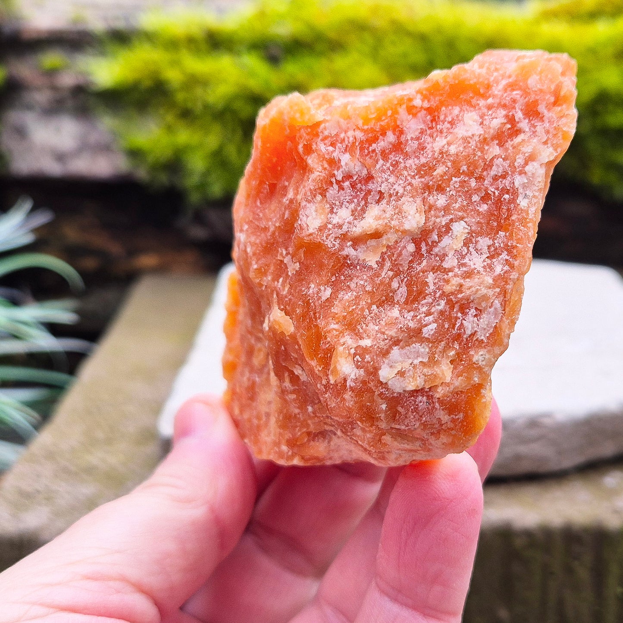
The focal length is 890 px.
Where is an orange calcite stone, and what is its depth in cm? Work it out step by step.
Position in the image: (389, 259)
Endpoints: (283, 461), (498, 50)
Span in the image = √((498 − 283)² + (461 − 50)²) = 464 px
Actual span ≈ 8.7 cm
Distance from the camera = focal length × actual span / span in the image = 890 × 8.7 / 464 = 16.7 cm
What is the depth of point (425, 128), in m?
0.167
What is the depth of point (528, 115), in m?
0.163
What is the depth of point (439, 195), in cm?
16.6
